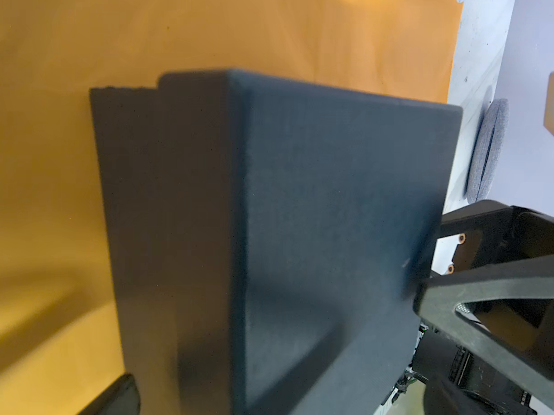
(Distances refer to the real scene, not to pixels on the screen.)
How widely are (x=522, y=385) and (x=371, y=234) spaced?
10.3 cm

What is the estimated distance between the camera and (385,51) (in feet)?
0.74

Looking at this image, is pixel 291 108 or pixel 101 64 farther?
pixel 101 64

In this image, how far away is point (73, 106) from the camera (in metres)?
0.10

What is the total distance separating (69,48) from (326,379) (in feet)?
0.41

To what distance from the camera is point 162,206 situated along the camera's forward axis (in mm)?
78

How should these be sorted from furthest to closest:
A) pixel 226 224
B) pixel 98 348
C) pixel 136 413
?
pixel 98 348 → pixel 136 413 → pixel 226 224

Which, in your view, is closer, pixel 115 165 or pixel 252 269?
pixel 252 269

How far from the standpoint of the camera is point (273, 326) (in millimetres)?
73

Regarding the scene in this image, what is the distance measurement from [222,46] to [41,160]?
77 millimetres

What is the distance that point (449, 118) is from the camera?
5.01 inches

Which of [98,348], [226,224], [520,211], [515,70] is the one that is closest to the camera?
[226,224]

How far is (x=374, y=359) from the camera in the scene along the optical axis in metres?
0.13

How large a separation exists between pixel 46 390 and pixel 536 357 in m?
0.20

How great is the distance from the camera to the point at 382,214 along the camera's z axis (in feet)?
0.33

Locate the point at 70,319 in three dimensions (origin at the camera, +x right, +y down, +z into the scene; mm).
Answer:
(-73, 37, 109)

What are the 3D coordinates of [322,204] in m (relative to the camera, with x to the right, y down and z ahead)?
(0.011, 0.000, 0.076)

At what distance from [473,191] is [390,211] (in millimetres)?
485

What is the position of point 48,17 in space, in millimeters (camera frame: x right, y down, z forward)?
(-64, -50, 89)

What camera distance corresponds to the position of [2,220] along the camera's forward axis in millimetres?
91

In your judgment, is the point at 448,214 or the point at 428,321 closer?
the point at 428,321

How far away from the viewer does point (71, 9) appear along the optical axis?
93 mm

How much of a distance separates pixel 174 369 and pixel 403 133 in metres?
0.10
